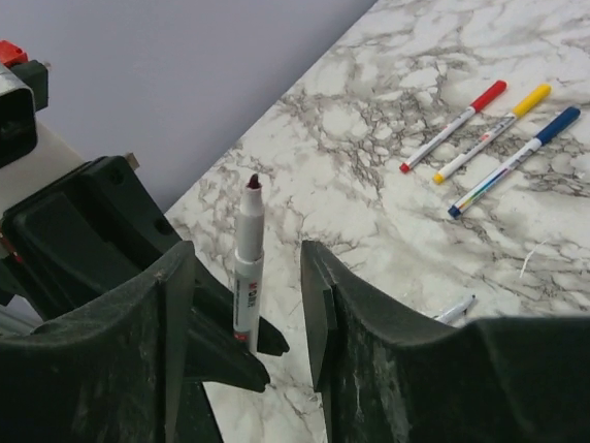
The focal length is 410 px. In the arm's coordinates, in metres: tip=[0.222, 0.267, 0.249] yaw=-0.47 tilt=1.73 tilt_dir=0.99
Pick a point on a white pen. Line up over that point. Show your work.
White pen: pixel (250, 226)
Going straight down, the gripper lands at: (453, 439)
Offset right in the picture ~ 0.014 m (as if seen from straight overhead; perspective puts the point's pixel left of the landing spot)
Offset up in the picture ~ -0.012 m (as if seen from straight overhead; perspective puts the point's pixel above the landing spot)
Picture right, in the arm's axes = (cos(yaw), sin(yaw)) = (cos(-0.47), sin(-0.47)) = (0.892, -0.453)
Picture up, in the arm's axes = (-sin(yaw), cos(yaw)) = (0.453, 0.892)
Move = offset right * picture right + offset up * picture up = 0.014 * (0.892, -0.453) + (-0.012) * (0.453, 0.892) = (0.007, -0.017) m
New position = tip + move = (0.222, 0.267) + (0.007, -0.017) = (0.229, 0.250) m
Distance to move = sqrt(0.007**2 + (-0.017)**2) = 0.018 m
Lined up already (within 0.02 m)? 0.018 < 0.02, so yes
